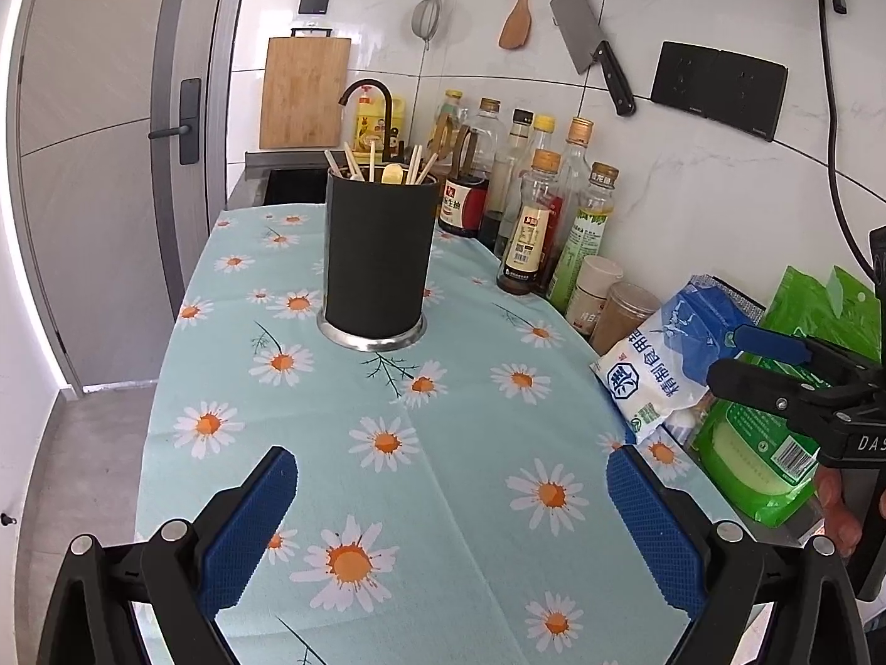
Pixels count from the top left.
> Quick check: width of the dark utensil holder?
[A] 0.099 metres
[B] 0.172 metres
A
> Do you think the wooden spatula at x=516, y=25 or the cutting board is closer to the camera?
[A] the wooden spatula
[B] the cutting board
A
